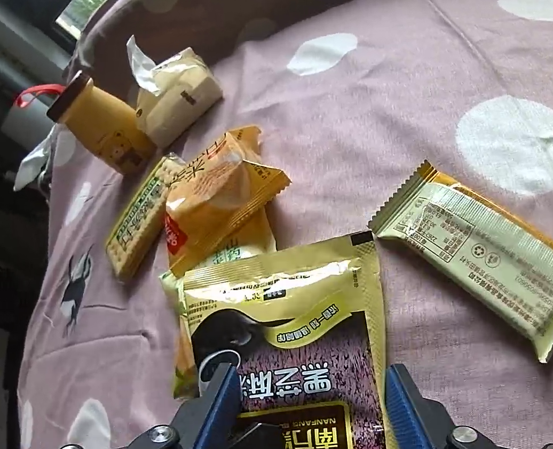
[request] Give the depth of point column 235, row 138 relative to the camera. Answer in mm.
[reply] Close to 213 mm.
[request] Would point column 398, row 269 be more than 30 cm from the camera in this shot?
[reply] No
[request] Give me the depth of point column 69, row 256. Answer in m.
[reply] The depth is 0.354 m.
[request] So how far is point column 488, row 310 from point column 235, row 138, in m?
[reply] Looks like 0.177 m.
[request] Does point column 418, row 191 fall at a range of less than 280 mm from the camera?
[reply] Yes
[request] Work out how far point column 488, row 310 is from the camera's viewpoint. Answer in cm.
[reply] It's 10.0 cm away.
